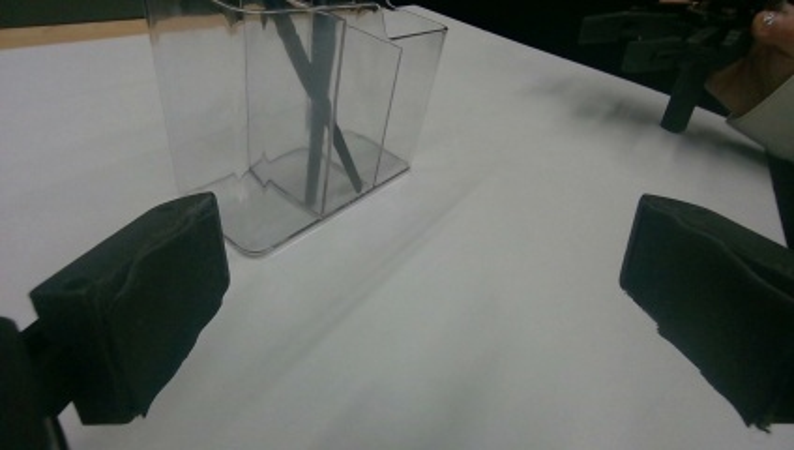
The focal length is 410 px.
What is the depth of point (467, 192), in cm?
25.7
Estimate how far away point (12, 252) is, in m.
0.159
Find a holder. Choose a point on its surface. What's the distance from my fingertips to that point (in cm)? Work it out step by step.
Where the fingertips would meet: at (415, 207), depth ≈ 10.8 cm
Holder: at (296, 79), depth ≈ 14.4 cm
Ahead = object depth − fingertip depth = 14.4 − 10.8 = 3.6 cm
Right of the fingertips ≈ -4.0 cm
Down from the fingertips ≈ -4.7 cm
Total distance = √(ahead² + right² + down²) = √(3.6² + (-4.0)² + (-4.7)²) = 7.1 cm
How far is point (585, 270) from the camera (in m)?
0.218
